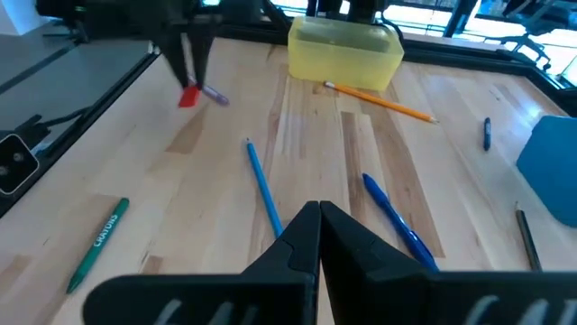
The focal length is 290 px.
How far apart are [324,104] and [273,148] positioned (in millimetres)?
133

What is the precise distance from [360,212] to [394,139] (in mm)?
145

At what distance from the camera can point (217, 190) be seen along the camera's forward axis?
0.30 m

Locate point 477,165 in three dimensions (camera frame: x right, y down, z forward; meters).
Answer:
(0.236, 0.004, 0.375)

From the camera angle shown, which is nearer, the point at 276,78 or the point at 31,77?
the point at 276,78

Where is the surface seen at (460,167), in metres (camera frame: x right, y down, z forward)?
(0.210, 0.006, 0.368)

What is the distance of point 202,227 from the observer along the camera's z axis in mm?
268

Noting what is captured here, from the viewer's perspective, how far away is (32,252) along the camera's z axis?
234mm

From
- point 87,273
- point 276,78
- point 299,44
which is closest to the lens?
point 87,273

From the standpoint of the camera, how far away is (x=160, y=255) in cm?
24.4

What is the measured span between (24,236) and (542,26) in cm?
388.8

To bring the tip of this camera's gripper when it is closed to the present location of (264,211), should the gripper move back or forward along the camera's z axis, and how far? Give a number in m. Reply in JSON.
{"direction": "forward", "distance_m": 0.179}

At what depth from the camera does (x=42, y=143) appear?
30.5 centimetres

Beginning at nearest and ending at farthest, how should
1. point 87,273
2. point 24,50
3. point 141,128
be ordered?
point 87,273
point 141,128
point 24,50

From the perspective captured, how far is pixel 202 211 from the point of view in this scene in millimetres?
280

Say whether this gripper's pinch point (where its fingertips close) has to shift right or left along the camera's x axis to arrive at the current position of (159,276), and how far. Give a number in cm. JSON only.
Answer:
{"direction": "left", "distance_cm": 2.7}

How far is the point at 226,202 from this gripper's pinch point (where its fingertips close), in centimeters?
19.9

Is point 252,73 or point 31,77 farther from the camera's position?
point 31,77

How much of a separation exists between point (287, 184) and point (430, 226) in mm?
153

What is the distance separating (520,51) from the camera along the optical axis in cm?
65.6

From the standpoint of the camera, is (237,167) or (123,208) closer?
(123,208)

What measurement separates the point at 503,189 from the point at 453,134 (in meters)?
0.10

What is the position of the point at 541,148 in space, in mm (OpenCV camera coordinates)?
(293, -17, 343)

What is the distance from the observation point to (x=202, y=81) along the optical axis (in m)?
0.34

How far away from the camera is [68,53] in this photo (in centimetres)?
225.6

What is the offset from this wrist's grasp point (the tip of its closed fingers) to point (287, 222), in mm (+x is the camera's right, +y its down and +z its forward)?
(-17, 39, 172)

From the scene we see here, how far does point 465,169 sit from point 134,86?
0.47 metres
